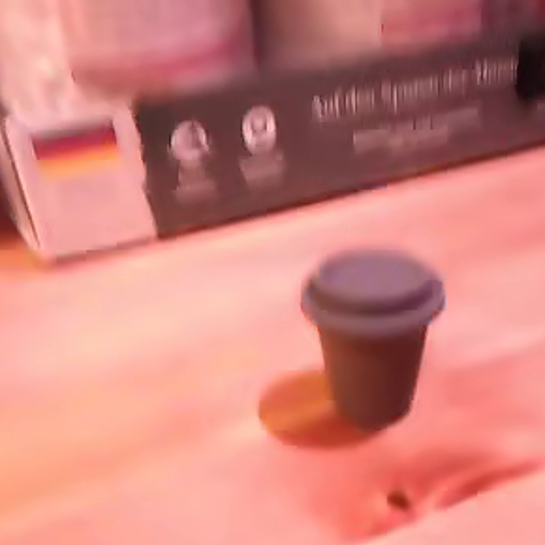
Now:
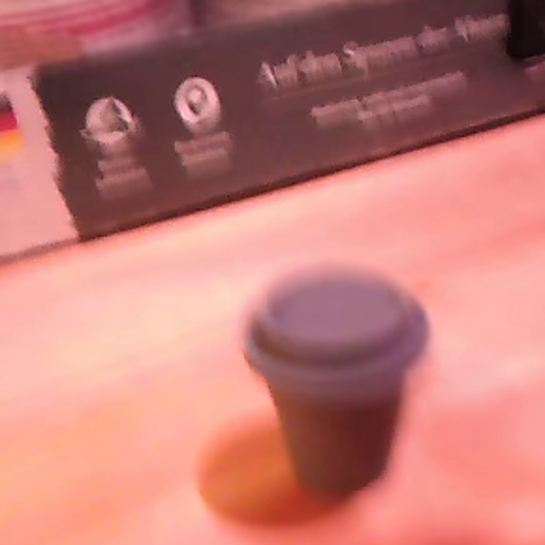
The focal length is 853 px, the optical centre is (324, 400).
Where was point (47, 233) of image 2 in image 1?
[133, 231]
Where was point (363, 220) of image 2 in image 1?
[392, 227]
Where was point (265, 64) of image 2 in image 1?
[317, 97]
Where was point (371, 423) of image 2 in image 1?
[399, 362]
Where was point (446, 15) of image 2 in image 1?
[465, 62]
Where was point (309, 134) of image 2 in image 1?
[348, 156]
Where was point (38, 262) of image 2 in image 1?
[124, 254]
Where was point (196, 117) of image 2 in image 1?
[257, 140]
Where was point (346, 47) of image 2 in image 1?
[383, 85]
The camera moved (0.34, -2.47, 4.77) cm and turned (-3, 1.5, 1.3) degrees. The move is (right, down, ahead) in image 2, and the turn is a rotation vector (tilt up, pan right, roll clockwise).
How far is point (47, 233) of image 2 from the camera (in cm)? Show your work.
In image 1: (133, 231)
Lens distortion: small
Corrected for the turn = (133, 231) rotated by (3, -1.5, -1.3) degrees = (103, 188)
Parallax in x = 103 − 47 = 56 px
Pixels from centre = 103 − 324 = -221 px
Depth = (focal length × move right − pixels from centre × move ahead) / parallax = (853 × 0.34 − (-221) × 4.77) / 56 = (290.02 − (-1054.17)) / 56 = 1344.19 / 56 = 24.0 cm
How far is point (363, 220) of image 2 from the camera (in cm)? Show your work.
In image 1: (392, 227)
Lens distortion: small
Corrected for the turn = (392, 227) rotated by (3, -1.5, -1.3) degrees = (366, 179)
Parallax in y = 179 − 220 = -41 px
Pixels from centre = 179 − 400 = -221 px
Depth = (focal length × move down − pixels from centre × move ahead) / parallax = (853 × (-2.47) − (-221) × 4.77) / (-41) = (-2106.91 − (-1054.17)) / (-41) = -1052.74 / (-41) = 25.7 cm
